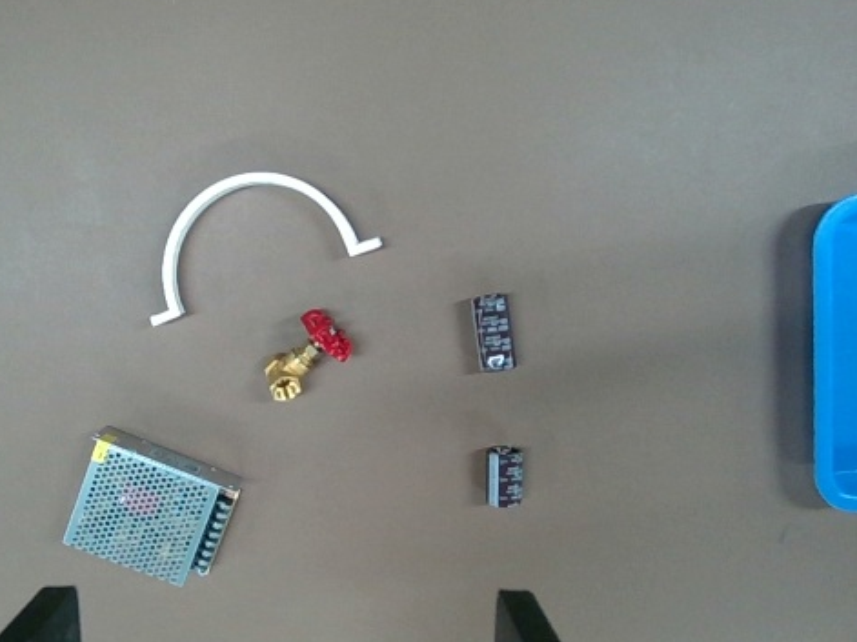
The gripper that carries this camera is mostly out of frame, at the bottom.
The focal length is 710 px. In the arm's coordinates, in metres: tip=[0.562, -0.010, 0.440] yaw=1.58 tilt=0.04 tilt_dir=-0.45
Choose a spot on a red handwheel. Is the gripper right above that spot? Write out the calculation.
Red handwheel: at (330, 337)
Where the gripper would land: (328, 371)
Offset right in the picture ≈ 0.002 m
Offset up in the picture ≈ 0.033 m
Picture right, in the arm's axes = (cos(yaw), sin(yaw)) = (cos(1.58), sin(1.58)) = (-0.009, 1.000)
Picture up, in the arm's axes = (-sin(yaw), cos(yaw)) = (-1.000, -0.009)
Move = offset right × picture right + offset up × picture up = 0.002 × (-0.009, 1.000) + 0.033 × (-1.000, -0.009) = (-0.033, 0.002) m
New position = tip + move = (0.562, -0.010) + (-0.033, 0.002) = (0.529, -0.008) m
Distance to move = √((-0.033)² + 0.002²) = 0.033 m
Lined up (within 0.02 m)? 0.033 ≥ 0.02, so no
